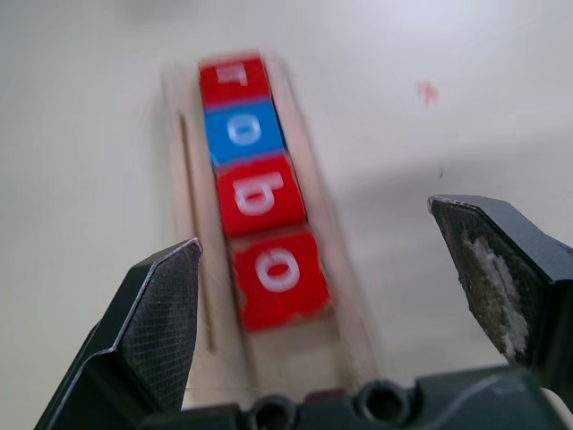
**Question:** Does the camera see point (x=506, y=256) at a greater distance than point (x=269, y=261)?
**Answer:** no

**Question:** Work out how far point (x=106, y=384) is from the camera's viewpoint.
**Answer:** ~6.1 cm

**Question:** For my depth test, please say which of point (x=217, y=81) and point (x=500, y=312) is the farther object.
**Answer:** point (x=217, y=81)

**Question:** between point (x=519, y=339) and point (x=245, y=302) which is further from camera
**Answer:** point (x=245, y=302)

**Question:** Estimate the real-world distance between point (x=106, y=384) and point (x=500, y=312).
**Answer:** ~7.7 cm

